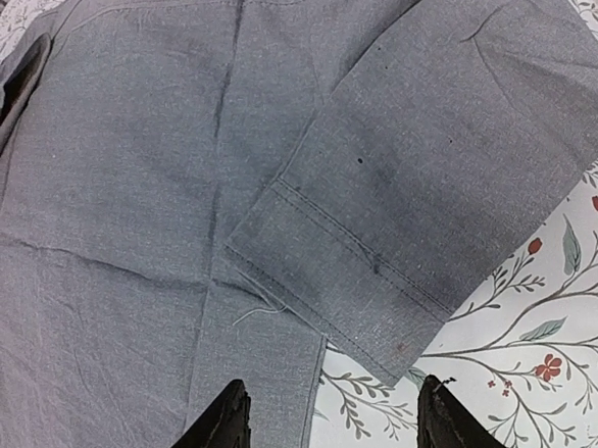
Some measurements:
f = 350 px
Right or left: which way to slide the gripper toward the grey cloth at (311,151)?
From what I can see, left.
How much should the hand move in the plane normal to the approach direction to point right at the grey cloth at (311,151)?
You'd move 1.0 centimetres left and 3.8 centimetres up.
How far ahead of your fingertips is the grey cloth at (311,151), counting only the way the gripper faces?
I'd say 12.9 centimetres.
